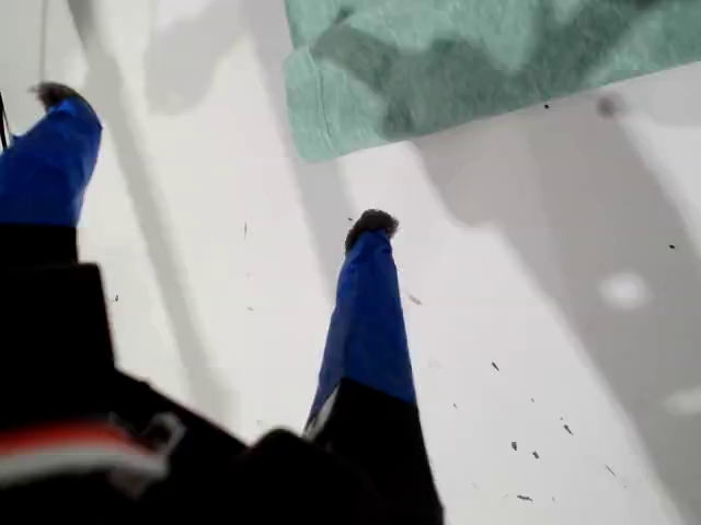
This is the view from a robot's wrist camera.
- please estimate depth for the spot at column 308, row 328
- 27.6 centimetres
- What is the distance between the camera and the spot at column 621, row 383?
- 18.8 centimetres
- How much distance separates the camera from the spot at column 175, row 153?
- 29.2 centimetres
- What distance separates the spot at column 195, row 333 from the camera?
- 34.2 centimetres
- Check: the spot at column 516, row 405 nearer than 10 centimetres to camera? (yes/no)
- No
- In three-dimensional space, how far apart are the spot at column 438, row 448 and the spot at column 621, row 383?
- 9.4 centimetres
